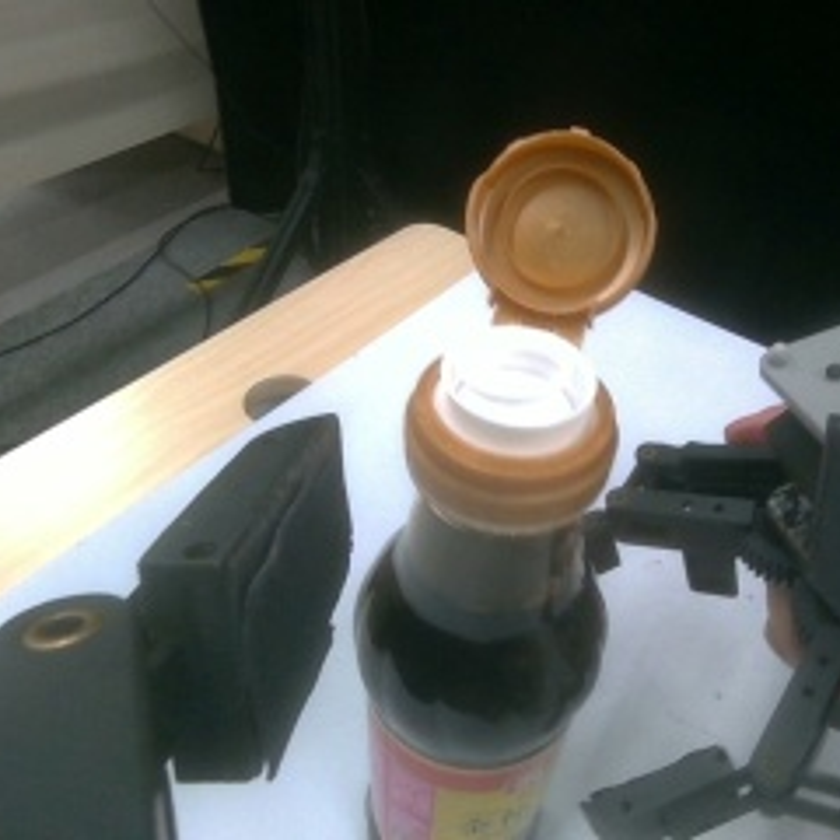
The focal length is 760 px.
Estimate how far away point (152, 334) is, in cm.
151.3
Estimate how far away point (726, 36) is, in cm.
85.5
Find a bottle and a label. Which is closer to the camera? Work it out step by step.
Bottle: pixel (477, 617), depth: about 16.3 cm
Label: pixel (439, 803), depth: about 20.7 cm
Depths: 16.3 < 20.7
Closer: bottle
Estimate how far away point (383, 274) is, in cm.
61.2
